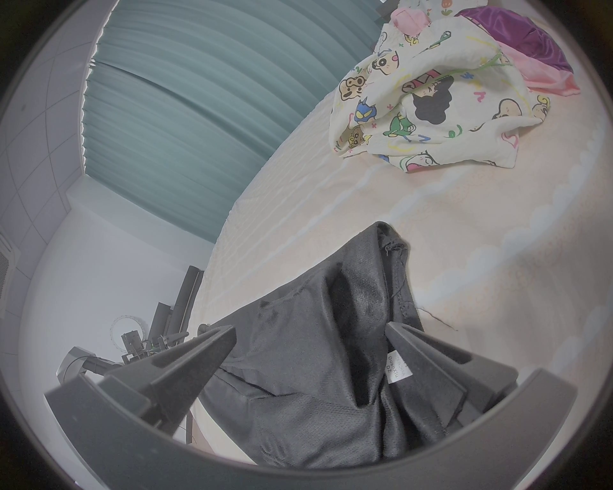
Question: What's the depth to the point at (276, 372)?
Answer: 145 millimeters

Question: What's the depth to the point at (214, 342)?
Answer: 68 millimeters

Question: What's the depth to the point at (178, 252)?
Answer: 2009 millimeters

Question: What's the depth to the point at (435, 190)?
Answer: 115 millimeters

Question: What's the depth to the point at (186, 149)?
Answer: 1288 millimeters

